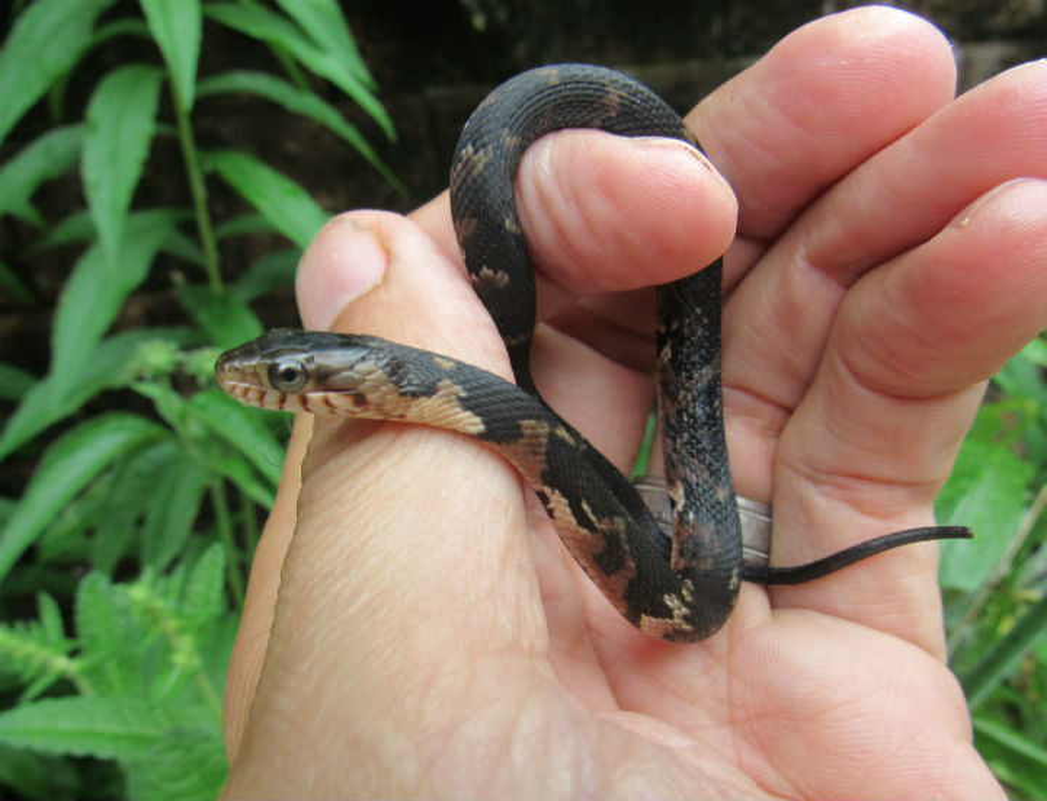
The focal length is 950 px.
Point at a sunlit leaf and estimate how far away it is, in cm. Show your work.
Position in the image: (118, 149)
Edge pixels: (109, 269), (131, 64)
Size in pixels = sqrt((131 - 109)^2 + (269 - 64)^2) = 206 px
Physical size ≈ 6.0 cm
Distance = focal length * physical size / size in pixels = 950 * 6.0 / 206 = 27.7 cm
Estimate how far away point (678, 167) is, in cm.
23.8
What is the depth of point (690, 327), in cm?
30.2
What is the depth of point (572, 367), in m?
0.314
